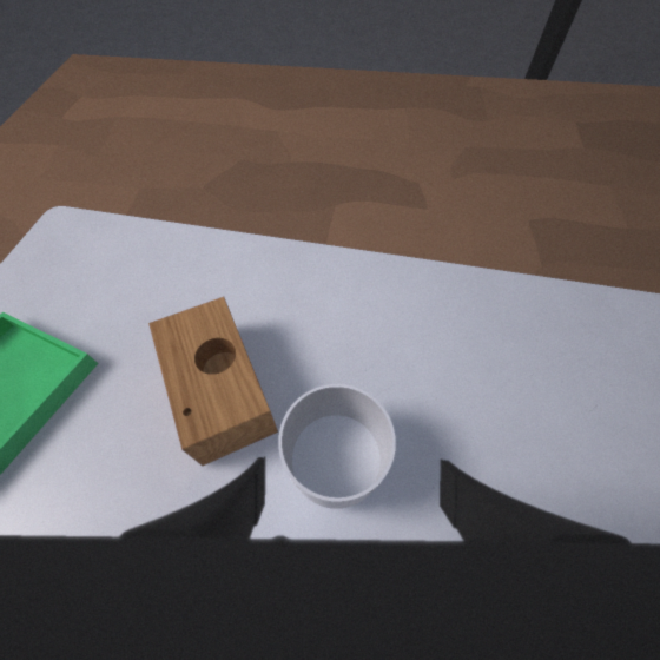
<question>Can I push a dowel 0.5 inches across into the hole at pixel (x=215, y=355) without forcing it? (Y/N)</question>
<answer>Y</answer>
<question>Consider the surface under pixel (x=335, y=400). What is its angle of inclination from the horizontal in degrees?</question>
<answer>87 degrees</answer>
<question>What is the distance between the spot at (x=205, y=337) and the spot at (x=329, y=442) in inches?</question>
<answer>4.1 inches</answer>
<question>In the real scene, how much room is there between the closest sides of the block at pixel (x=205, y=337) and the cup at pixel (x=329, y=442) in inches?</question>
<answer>0.4 inches</answer>
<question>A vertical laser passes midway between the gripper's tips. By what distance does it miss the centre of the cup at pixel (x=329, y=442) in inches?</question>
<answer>1.3 inches</answer>
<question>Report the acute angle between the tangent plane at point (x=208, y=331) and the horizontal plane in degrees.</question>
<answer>0 degrees</answer>
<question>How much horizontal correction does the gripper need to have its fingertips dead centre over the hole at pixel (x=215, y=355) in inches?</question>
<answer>4.7 inches</answer>
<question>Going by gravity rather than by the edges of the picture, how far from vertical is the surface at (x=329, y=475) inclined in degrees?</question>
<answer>90 degrees</answer>
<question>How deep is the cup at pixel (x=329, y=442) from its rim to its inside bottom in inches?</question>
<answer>1.7 inches</answer>
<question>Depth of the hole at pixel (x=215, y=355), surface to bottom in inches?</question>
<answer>0.8 inches</answer>
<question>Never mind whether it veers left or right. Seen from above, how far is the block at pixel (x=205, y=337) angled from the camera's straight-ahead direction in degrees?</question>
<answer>25 degrees</answer>
